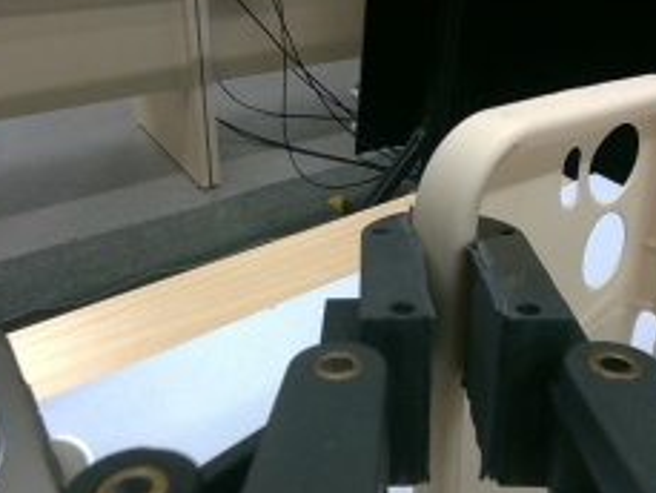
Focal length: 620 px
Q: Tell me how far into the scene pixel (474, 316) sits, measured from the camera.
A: 9.1 cm
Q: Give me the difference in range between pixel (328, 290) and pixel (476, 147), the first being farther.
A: 38.6 cm
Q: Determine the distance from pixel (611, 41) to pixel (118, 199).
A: 137.8 cm
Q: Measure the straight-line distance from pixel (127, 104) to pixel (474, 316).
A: 246.9 cm
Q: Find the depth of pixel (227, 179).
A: 196.3 cm
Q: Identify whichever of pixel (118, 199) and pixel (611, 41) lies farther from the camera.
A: pixel (118, 199)
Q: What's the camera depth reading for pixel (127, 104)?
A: 237.6 cm
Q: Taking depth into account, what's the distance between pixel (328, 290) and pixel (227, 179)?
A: 153.3 cm
